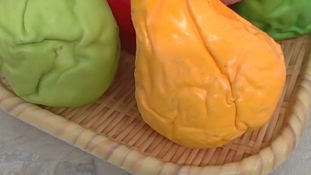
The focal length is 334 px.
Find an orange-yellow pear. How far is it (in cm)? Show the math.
Pixel: (202, 59)
Edges: (135, 58), (281, 50)
Size in pixels = √((281 - 135)² + (58 - 50)²) = 146 px
Real size ≈ 6.4 cm
Depth = focal length × real size / size in pixels = 334 × 6.4 / 146 = 14.6 cm
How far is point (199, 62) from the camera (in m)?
0.134
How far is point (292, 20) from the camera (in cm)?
18.8
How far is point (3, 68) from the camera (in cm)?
16.2
